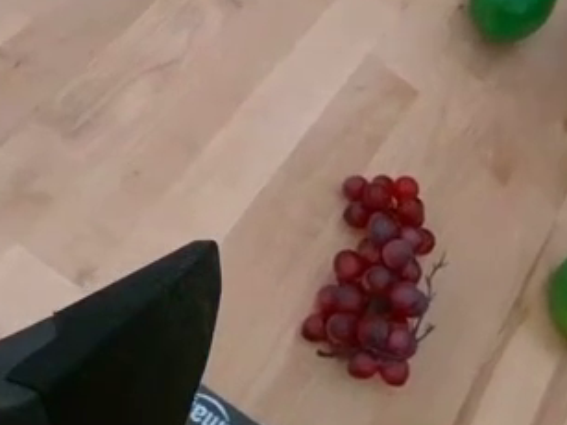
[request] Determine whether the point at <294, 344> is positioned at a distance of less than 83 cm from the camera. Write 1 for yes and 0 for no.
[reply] 1
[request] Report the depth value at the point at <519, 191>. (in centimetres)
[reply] Approx. 43.0 cm
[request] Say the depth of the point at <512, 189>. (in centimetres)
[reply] Approx. 43.0 cm
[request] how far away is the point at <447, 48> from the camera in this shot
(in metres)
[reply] Approx. 0.453 m
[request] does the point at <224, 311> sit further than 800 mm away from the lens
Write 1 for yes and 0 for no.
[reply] 0
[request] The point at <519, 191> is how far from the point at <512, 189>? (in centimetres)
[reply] Approx. 0.6 cm
